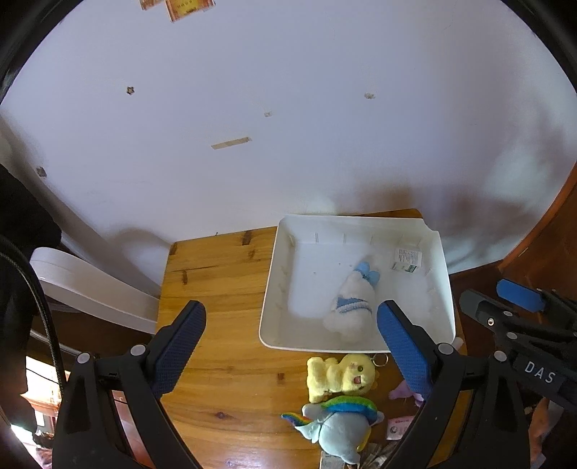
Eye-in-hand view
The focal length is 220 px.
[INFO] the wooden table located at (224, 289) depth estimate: 41.5 cm
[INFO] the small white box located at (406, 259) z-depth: 37.0 cm
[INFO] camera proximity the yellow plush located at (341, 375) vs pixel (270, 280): The yellow plush located at (341, 375)
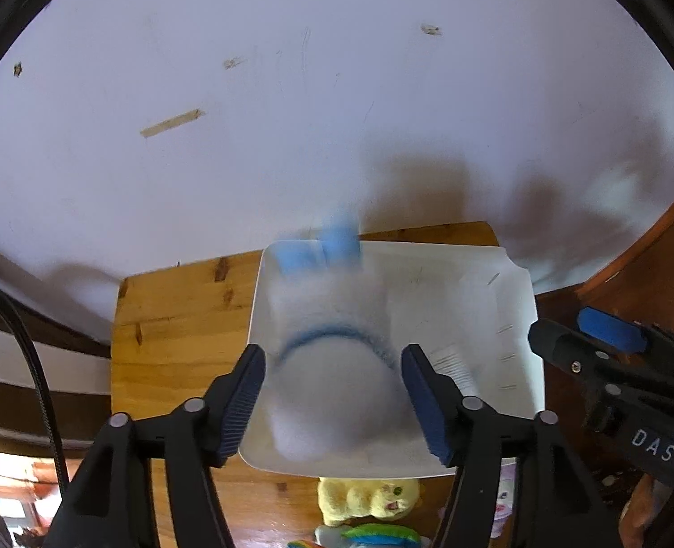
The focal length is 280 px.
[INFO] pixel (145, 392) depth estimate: 28.9 cm
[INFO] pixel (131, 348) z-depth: 31.6 cm
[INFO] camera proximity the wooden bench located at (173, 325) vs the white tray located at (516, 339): The white tray
